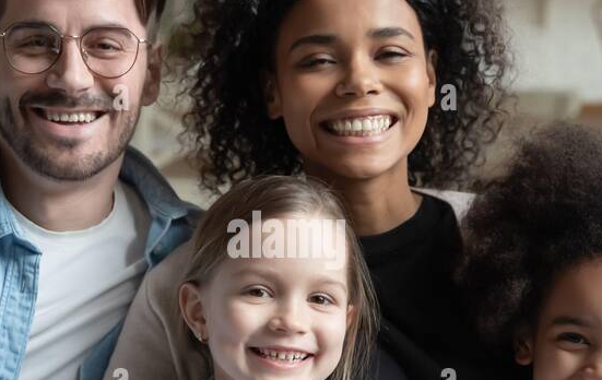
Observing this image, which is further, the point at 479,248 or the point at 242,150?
the point at 242,150

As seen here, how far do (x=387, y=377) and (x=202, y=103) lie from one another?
0.49m

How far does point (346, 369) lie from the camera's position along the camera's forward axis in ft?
4.41

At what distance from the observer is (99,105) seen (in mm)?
1416

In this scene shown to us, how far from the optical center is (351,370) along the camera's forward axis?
1.37m

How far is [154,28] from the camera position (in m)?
1.55

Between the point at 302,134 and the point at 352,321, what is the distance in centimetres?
26

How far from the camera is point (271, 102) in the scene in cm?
158

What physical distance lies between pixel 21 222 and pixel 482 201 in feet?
1.74

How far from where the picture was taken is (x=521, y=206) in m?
1.42

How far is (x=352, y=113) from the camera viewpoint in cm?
143

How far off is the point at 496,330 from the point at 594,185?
19 centimetres

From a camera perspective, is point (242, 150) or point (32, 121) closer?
point (32, 121)

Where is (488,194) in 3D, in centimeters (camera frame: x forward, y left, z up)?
(147, -22, -1)

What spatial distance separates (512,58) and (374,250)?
424mm

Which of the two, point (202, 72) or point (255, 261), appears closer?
point (255, 261)

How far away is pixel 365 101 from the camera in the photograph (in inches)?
56.0

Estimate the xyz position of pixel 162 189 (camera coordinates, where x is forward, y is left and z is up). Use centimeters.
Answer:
(154, 17, 0)

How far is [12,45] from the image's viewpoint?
144 centimetres

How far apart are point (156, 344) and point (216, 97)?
42 centimetres

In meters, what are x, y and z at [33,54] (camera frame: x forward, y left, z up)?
(1.43, 0.30, 0.15)
